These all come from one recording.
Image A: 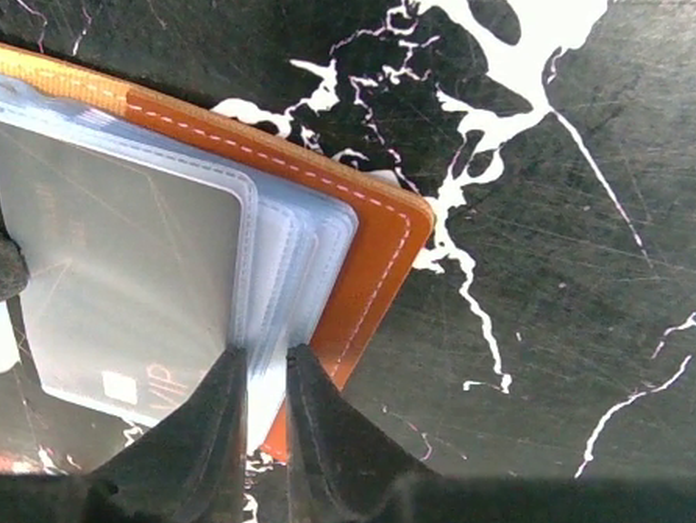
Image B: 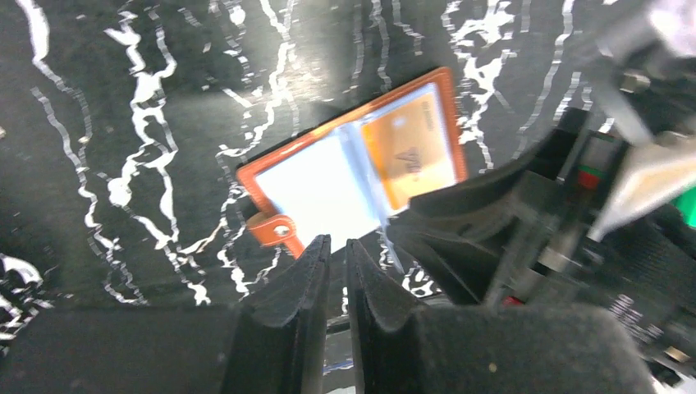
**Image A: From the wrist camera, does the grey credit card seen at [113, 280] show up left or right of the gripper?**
left

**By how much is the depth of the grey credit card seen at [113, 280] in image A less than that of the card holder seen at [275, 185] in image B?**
4 inches

